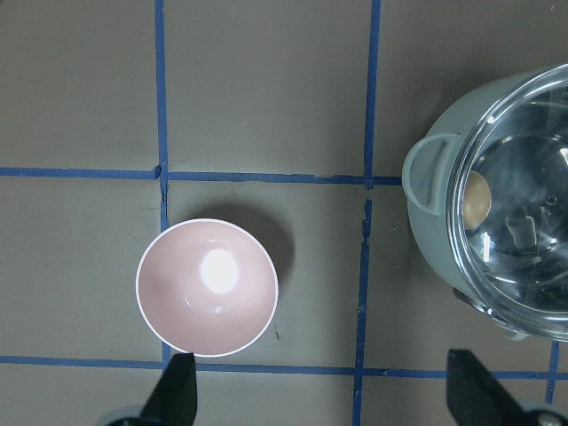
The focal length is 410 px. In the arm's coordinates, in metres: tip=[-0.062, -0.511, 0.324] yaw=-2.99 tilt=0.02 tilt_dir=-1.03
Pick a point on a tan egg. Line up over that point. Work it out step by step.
Tan egg: at (476, 206)
Where the gripper would land: (301, 237)
Error right in the picture ≈ 0.170 m
Error up in the picture ≈ 0.039 m
Picture right, in the arm's axes = (cos(yaw), sin(yaw)) = (cos(-2.99), sin(-2.99)) = (-0.989, -0.151)
Picture up, in the arm's axes = (-sin(yaw), cos(yaw)) = (0.151, -0.989)
Move = error right × picture right + error up × picture up = 0.170 × (-0.989, -0.151) + 0.039 × (0.151, -0.989) = (-0.162, -0.064) m
Target = tip + move = (-0.062, -0.511) + (-0.162, -0.064) = (-0.224, -0.575) m
Distance to move = √((-0.162)² + (-0.064)²) = 0.174 m
Lined up before moving (within 0.02 m)? 0.174 ≥ 0.02, so no
